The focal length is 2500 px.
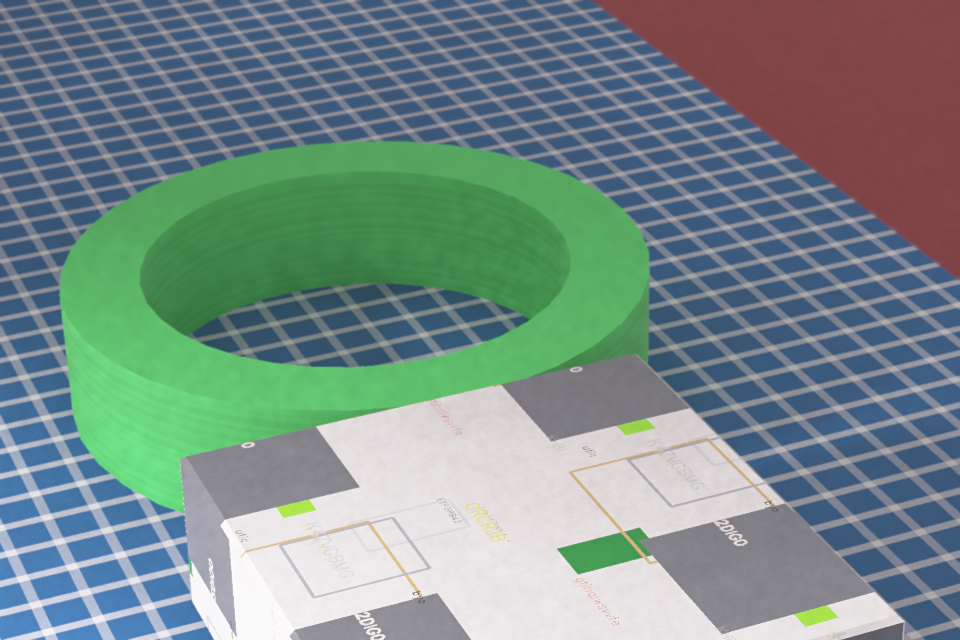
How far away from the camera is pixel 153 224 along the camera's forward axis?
1.499ft

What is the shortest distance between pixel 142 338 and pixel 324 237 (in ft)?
0.23

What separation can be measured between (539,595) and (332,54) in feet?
0.89

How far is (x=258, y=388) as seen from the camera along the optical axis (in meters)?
0.40

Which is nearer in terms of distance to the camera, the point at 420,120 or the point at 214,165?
the point at 214,165

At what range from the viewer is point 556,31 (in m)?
0.60

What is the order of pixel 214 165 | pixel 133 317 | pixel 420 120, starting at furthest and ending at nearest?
pixel 420 120
pixel 214 165
pixel 133 317

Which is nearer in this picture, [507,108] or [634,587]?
[634,587]

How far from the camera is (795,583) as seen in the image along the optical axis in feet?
1.13

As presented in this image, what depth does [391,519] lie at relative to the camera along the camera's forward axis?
362 mm

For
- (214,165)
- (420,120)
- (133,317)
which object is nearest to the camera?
(133,317)

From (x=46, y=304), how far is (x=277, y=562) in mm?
146

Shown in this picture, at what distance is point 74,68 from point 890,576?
268 mm

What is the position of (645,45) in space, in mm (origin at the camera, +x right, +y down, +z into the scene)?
(39, -65, 592)

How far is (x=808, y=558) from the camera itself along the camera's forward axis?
0.35m

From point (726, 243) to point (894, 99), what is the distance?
160.9 centimetres

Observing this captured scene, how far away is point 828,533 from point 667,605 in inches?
2.83

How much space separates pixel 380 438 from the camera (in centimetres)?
38.2

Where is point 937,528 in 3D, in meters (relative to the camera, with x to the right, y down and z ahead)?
(0.074, 0.034, 0.407)

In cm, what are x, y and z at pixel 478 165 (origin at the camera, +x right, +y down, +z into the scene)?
(0.0, -2.9, 47.7)

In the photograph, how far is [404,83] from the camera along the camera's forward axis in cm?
57.4

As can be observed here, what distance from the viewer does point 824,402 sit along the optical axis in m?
0.44
